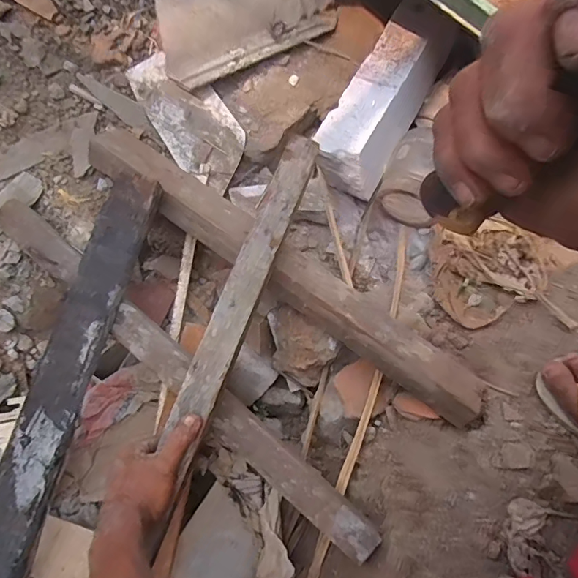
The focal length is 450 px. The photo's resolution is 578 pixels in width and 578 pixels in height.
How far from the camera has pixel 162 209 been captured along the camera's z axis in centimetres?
58.6

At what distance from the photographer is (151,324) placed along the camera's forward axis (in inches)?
21.31

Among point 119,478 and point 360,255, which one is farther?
point 360,255

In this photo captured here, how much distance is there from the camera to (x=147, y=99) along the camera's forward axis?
644mm

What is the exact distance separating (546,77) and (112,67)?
0.648 m

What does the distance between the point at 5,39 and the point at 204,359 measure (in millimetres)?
535

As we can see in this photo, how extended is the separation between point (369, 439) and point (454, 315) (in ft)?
0.678

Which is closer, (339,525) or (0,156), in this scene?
(339,525)

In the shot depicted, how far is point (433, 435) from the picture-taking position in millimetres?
564

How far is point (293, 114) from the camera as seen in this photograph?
0.686m

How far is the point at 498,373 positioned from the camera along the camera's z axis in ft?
1.837

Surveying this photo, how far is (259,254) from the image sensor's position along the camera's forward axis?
49.9cm

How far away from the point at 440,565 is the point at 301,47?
714mm

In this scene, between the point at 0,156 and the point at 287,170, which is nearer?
the point at 287,170

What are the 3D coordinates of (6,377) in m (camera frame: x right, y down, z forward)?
(-0.365, 0.114, 0.577)

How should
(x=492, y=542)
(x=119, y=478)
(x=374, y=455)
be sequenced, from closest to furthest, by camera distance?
(x=119, y=478) < (x=492, y=542) < (x=374, y=455)

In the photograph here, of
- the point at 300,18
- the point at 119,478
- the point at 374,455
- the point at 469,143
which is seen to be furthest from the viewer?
the point at 300,18

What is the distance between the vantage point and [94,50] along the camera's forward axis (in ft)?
2.069

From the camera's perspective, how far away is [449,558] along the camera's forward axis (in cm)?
50.0

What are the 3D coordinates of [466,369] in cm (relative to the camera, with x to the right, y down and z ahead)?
(22.7, 10.2, 57.1)

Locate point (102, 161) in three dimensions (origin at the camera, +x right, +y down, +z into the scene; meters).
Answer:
(-0.248, -0.170, 0.594)

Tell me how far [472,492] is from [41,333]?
59.2 centimetres

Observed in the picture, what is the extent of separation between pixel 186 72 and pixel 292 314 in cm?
36.8
